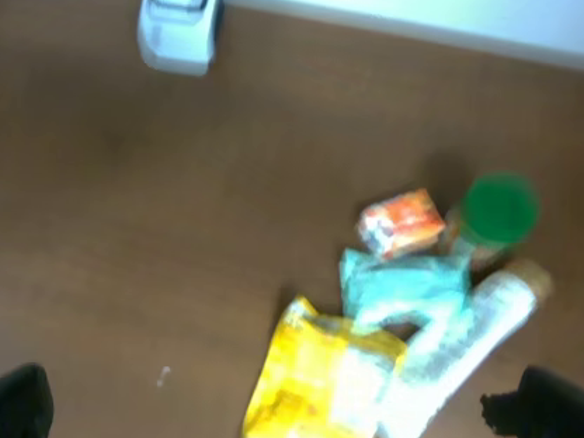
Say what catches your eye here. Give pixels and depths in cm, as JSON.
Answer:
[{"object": "green-capped bottle", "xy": [499, 208], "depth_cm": 43.3}, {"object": "white tube", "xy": [458, 355], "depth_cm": 42.4}, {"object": "small orange box", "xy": [402, 222], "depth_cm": 48.8}, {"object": "teal packet", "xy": [402, 285], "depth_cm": 44.6}, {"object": "yellow packet", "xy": [322, 393], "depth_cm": 42.5}]

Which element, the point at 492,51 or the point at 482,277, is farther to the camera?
the point at 492,51

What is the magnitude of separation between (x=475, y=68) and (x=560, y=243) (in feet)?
0.832

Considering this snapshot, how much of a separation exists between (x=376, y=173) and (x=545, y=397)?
1.535 ft

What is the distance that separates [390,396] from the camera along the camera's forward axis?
0.418 m

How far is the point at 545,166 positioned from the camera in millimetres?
553

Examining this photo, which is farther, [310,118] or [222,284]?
[310,118]

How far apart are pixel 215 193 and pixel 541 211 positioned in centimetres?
37.4

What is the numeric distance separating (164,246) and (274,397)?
197 millimetres

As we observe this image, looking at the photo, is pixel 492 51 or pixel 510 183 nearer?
pixel 510 183

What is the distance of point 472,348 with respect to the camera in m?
0.421

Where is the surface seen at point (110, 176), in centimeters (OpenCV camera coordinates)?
(-21.4, -5.0, 52.8)

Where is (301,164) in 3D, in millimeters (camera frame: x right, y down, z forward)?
(10, -64, 542)

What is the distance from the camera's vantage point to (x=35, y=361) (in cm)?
44.2

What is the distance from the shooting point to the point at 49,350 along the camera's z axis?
0.447 metres

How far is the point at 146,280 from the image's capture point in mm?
479

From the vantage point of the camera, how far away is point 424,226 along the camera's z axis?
19.10 inches

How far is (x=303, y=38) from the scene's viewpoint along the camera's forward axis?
622 millimetres
